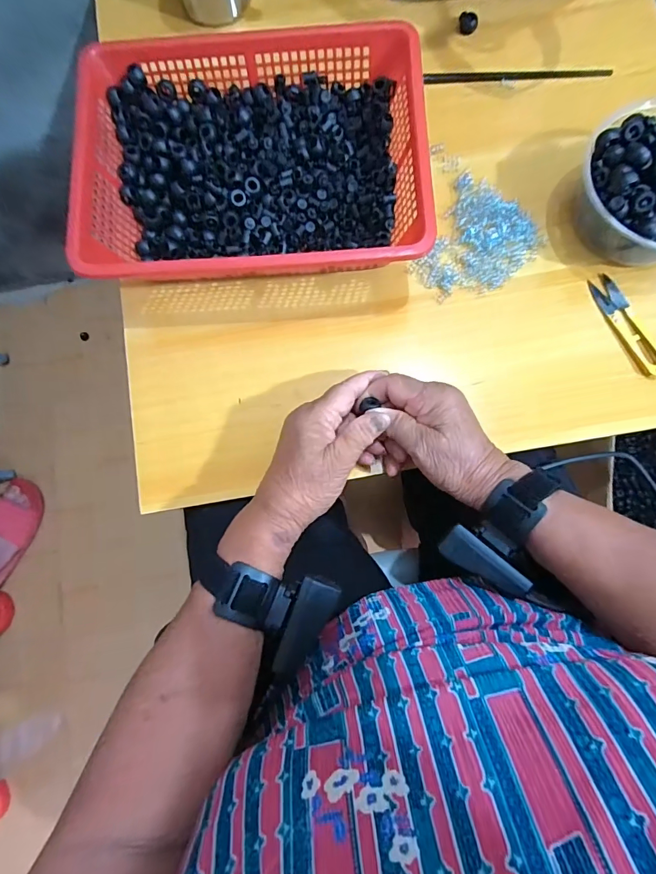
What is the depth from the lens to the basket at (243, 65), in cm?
38.8
